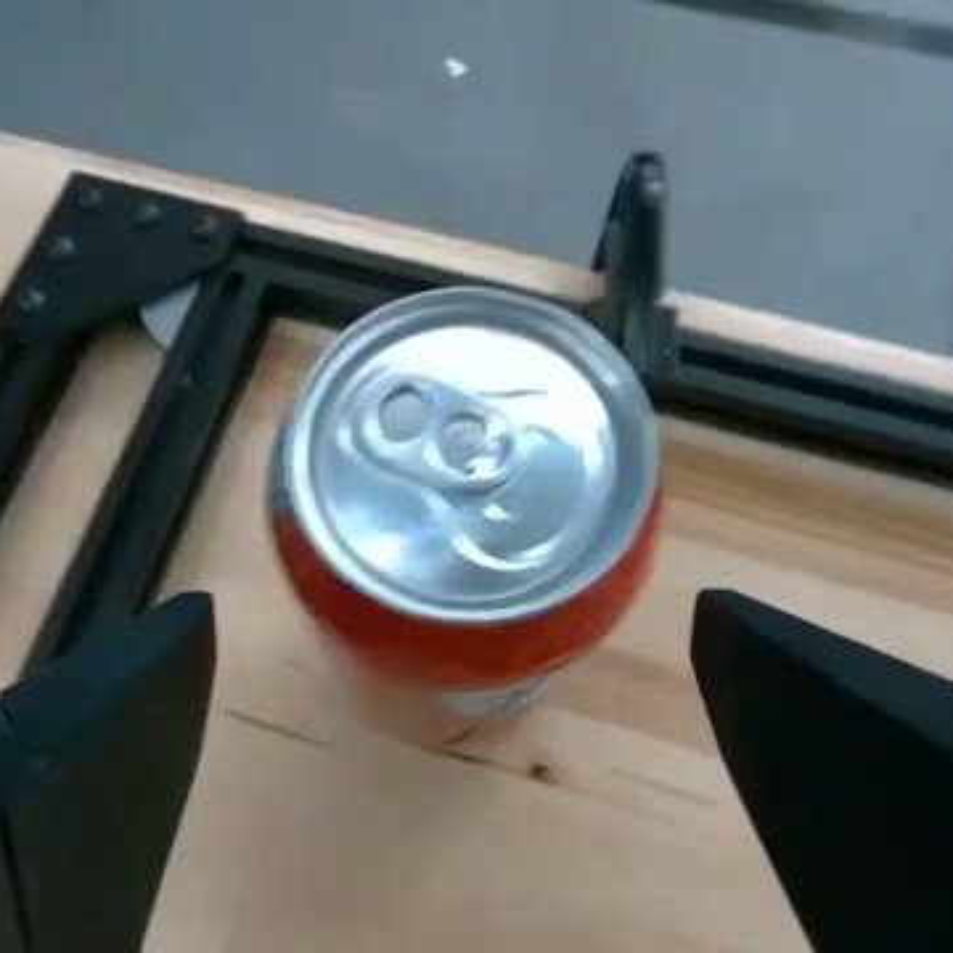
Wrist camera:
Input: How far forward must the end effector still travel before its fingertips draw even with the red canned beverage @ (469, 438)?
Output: 2.8 cm.
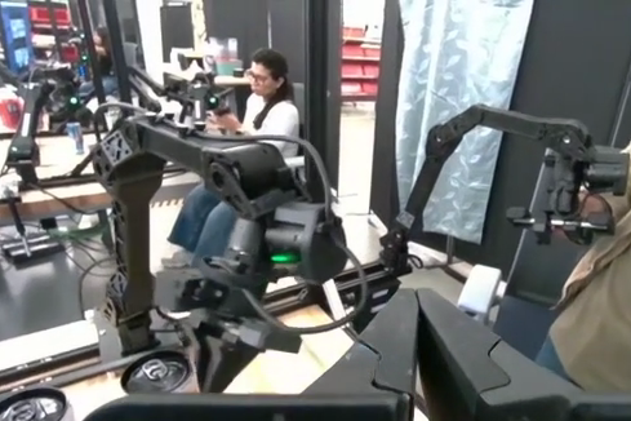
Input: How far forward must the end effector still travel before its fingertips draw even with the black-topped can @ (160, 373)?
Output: 18.3 cm.
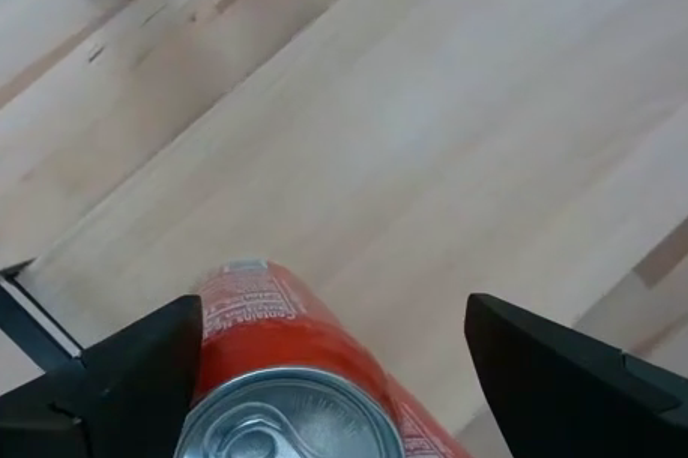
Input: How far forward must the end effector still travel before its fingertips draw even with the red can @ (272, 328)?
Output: 0.6 cm.
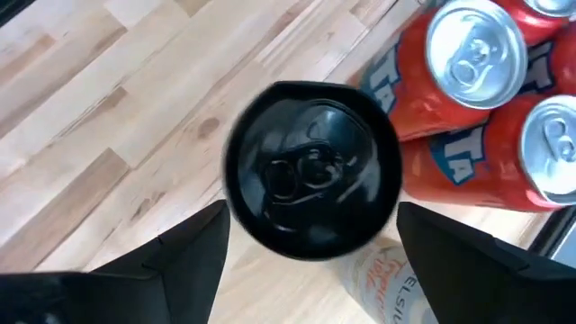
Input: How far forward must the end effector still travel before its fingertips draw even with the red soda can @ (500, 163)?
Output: 4.2 cm.
